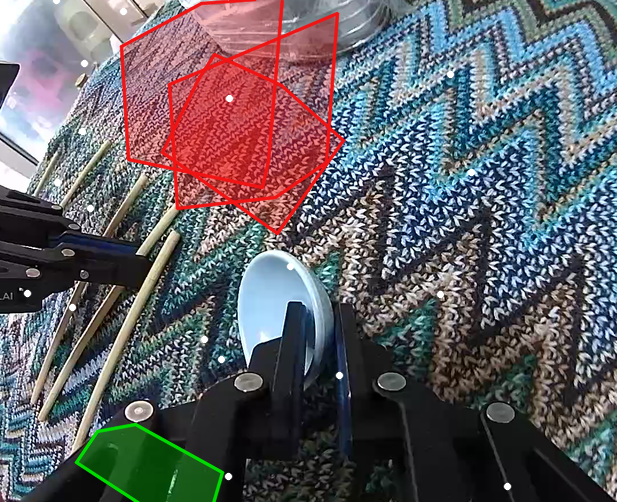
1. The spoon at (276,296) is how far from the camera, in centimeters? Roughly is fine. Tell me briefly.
Seen from the camera, the spoon at (276,296) lies at a depth of 13 centimeters.
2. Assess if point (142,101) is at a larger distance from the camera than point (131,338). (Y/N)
Y.
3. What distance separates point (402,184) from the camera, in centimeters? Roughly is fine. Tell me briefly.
Point (402,184) has a depth from the camera of 14 centimeters.
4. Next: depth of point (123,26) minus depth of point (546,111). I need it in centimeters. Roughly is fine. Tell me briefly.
How much farther point (123,26) is than point (546,111) from the camera: 51 centimeters.
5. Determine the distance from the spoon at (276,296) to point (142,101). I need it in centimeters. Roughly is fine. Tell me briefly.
The actual distance between the spoon at (276,296) and point (142,101) is close to 23 centimeters.
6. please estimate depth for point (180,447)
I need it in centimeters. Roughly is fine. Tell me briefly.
The camera sees point (180,447) at a depth of 7 centimeters.
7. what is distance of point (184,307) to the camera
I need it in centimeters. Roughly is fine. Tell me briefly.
Measured from the camera, point (184,307) is 16 centimeters away.
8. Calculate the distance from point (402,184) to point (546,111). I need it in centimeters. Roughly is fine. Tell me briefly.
The direct distance between point (402,184) and point (546,111) works out to 7 centimeters.
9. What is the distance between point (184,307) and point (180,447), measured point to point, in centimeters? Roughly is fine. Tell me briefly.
The segment joining point (184,307) and point (180,447) has a length of 10 centimeters.
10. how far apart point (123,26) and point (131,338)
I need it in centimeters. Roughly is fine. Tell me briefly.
From point (123,26) to point (131,338) it is 80 centimeters.
